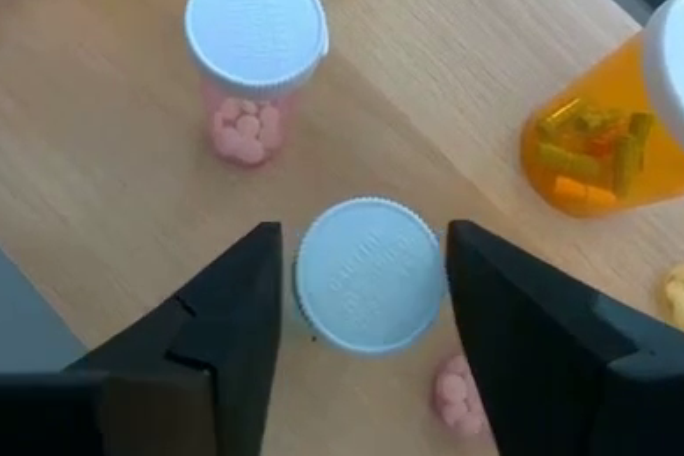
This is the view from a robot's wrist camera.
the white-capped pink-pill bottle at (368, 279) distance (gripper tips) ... 11 millimetres
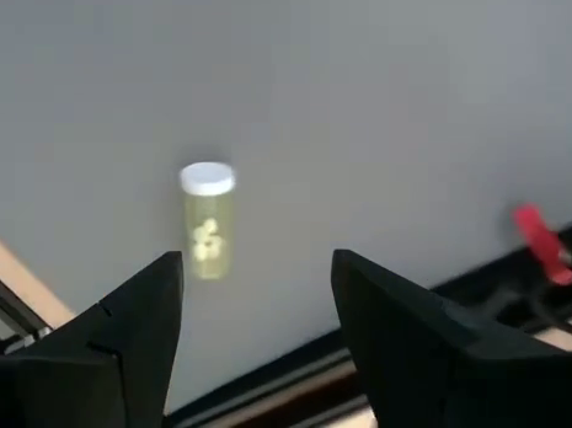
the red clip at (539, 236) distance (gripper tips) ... 216 millimetres
